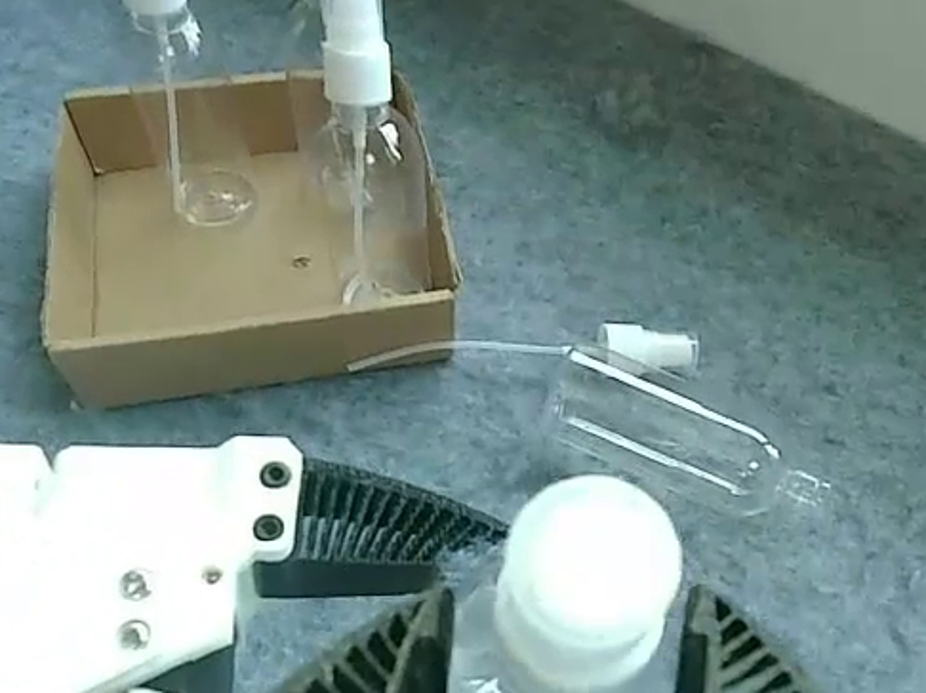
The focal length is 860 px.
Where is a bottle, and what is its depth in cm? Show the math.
Pixel: (195, 134)
Edges: (144, 117), (227, 94)
Apparent size = sqrt((227 - 144)**2 + (117 - 94)**2) = 86 px
True size ~ 3.6 cm
Distance from the camera = focal length * true size / apparent size = 860 * 3.6 / 86 = 36.0 cm
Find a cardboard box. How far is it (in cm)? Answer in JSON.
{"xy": [164, 307], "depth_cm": 37.3}
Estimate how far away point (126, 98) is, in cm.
38.8
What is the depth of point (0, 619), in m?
0.125
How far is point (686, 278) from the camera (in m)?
0.401
